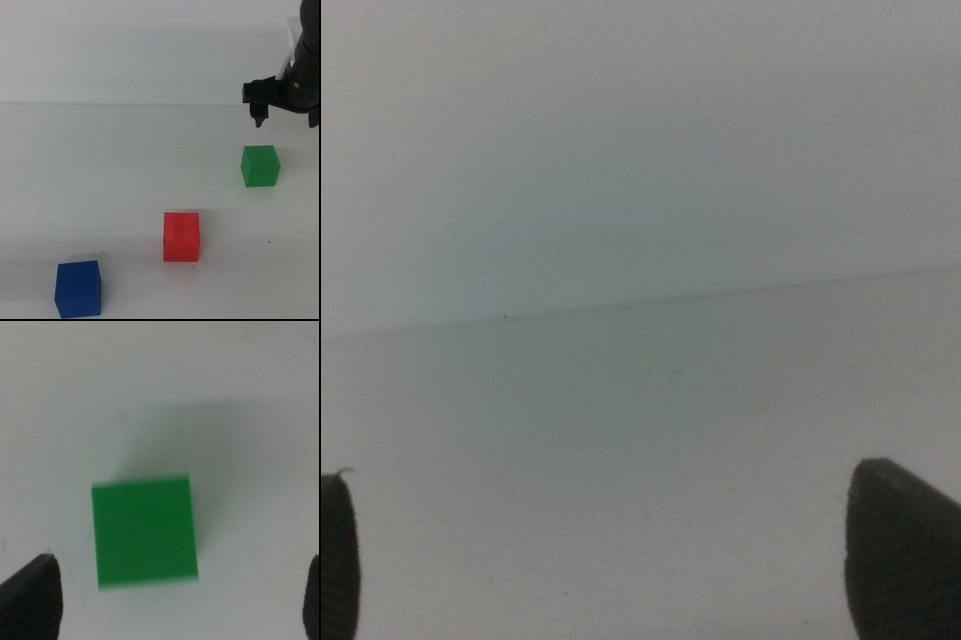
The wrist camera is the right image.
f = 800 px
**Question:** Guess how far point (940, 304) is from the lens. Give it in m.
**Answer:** 0.608 m.

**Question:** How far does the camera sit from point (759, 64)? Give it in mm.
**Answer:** 577 mm.

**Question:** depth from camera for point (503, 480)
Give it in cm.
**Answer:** 44.1 cm.

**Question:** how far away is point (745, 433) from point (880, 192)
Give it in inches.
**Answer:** 10.2 in.

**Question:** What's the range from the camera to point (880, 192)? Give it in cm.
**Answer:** 63.1 cm.

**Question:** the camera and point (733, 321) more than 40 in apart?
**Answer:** No.

